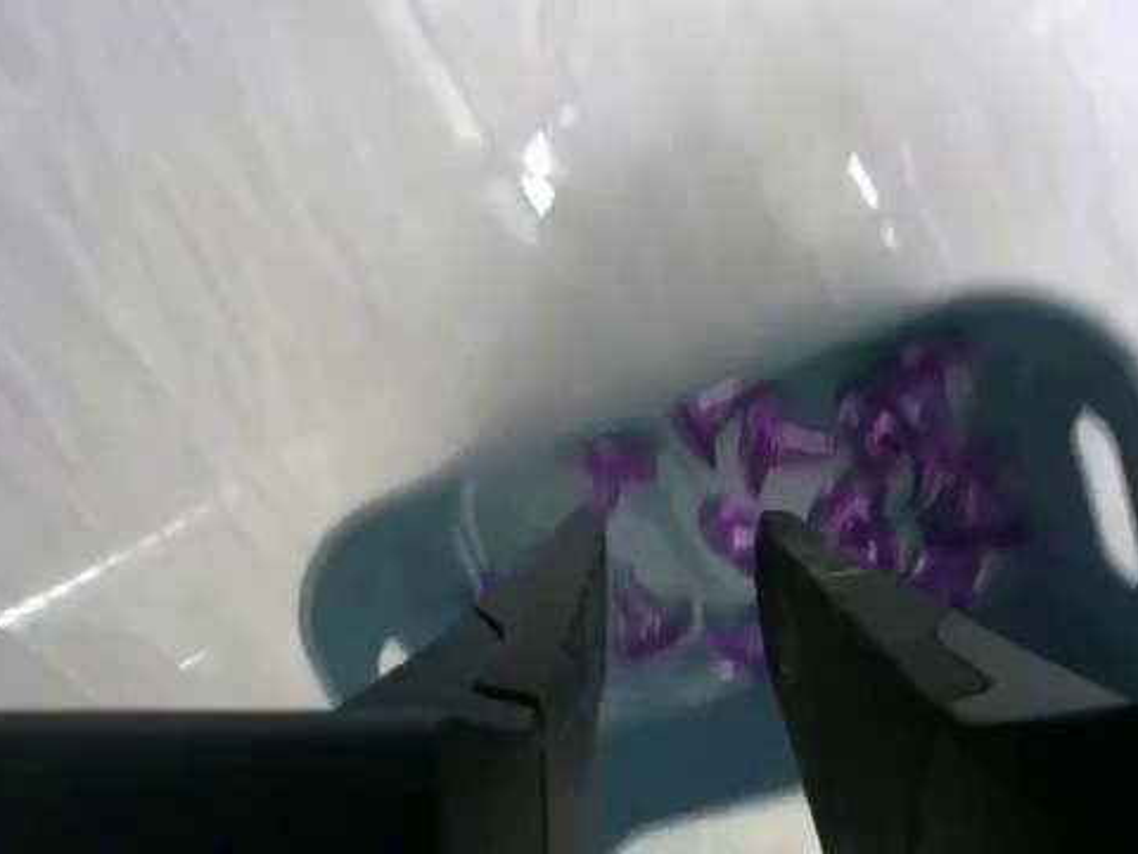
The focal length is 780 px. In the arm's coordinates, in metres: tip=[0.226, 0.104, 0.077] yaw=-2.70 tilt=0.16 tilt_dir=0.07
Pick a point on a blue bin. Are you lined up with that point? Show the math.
Blue bin: at (1105, 620)
Going straight down, the gripper lands at: (724, 400)
Error right in the picture ≈ 0.076 m
Error up in the picture ≈ -0.031 m
Picture right, in the arm's axes = (cos(yaw), sin(yaw)) = (cos(-2.70), sin(-2.70)) = (-0.904, -0.427)
Picture up, in the arm's axes = (-sin(yaw), cos(yaw)) = (0.427, -0.904)
Move = error right × picture right + error up × picture up = 0.076 × (-0.904, -0.427) + (-0.031) × (0.427, -0.904) = (-0.082, -0.004) m
Target = tip + move = (0.226, 0.104) + (-0.082, -0.004) = (0.144, 0.100) m
Distance to move = √((-0.082)² + (-0.004)²) = 0.082 m
Lined up (within 0.02 m)? 0.082 ≥ 0.02, so no
